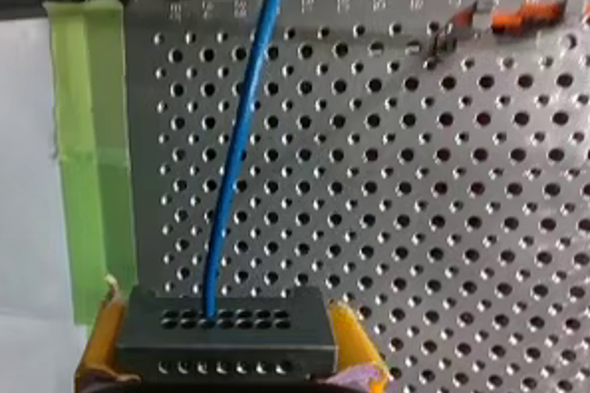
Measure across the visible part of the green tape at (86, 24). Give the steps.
True size ≈ 4.8 cm
Opposite edges: (61, 165), (129, 159)
Apparent size = √((129 - 61)² + (165 - 159)²) = 68 px
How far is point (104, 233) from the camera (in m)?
0.412
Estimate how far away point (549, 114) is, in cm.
33.5
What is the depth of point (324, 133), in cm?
36.4
